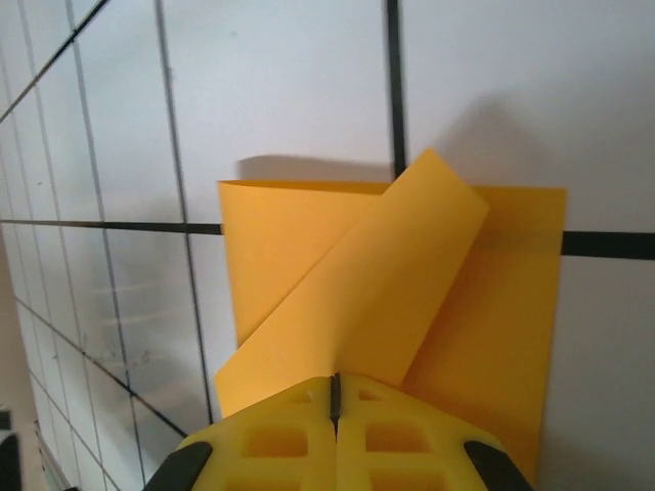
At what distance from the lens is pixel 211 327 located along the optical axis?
0.511ft

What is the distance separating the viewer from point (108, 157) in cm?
20.3

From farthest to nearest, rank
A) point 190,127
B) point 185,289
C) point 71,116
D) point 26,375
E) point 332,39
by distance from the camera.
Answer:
point 26,375, point 71,116, point 185,289, point 190,127, point 332,39

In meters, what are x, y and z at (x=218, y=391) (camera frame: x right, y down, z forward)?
(-0.040, 0.052, 0.148)

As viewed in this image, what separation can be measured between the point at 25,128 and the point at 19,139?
2.8cm

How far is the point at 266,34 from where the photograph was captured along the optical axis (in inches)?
4.21

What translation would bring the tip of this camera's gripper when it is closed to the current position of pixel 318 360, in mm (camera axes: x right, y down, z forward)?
(-4, -7, 7)

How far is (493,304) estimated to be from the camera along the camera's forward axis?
0.246 feet

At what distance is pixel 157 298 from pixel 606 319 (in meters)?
0.18

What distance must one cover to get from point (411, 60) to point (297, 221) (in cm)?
4.3

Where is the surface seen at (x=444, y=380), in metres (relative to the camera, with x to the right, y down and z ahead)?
(0.025, 0.027, 0.084)

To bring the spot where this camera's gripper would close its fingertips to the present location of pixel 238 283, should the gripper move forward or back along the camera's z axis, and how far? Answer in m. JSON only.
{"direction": "forward", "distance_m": 0.033}

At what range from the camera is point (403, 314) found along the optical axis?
0.08m

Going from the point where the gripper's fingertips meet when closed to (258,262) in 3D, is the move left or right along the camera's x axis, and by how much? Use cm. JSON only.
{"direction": "left", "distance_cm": 2.2}

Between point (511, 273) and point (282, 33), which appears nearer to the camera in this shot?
point (511, 273)

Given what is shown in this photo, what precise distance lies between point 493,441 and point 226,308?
0.339ft

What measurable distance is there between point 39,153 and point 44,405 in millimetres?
352

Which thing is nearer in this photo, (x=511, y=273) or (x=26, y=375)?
(x=511, y=273)

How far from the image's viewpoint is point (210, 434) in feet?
0.22

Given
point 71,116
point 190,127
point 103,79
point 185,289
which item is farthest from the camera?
point 71,116

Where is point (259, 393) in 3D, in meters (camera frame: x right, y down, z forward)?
(-0.021, 0.044, 0.125)

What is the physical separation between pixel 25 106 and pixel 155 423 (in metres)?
0.27

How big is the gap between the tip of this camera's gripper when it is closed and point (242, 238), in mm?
53

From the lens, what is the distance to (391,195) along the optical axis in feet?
0.25

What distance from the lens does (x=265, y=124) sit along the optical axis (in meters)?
0.11

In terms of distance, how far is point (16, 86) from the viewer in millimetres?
323
